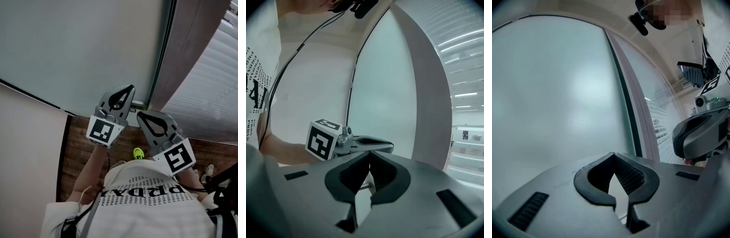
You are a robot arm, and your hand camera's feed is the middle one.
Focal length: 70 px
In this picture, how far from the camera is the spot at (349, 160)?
roughly 80 millimetres
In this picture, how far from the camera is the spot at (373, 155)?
roughly 97 millimetres
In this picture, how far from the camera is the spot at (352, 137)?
roughly 181 millimetres
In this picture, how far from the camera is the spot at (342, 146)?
roughly 132 millimetres
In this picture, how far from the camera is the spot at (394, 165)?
roughly 64 millimetres
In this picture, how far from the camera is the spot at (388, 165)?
roughly 70 millimetres
